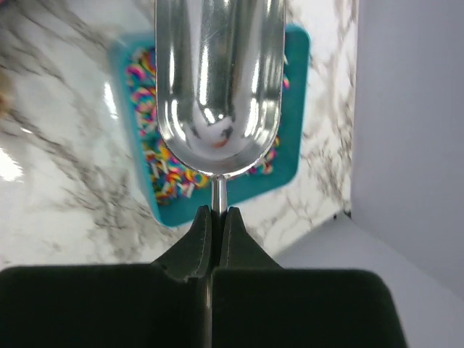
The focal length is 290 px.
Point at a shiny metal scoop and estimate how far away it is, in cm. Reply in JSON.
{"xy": [220, 47], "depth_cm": 11.0}
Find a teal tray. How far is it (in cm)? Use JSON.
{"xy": [243, 188], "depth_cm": 35.9}
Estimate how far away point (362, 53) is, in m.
0.397
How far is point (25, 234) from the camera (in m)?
0.287
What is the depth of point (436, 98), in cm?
33.9
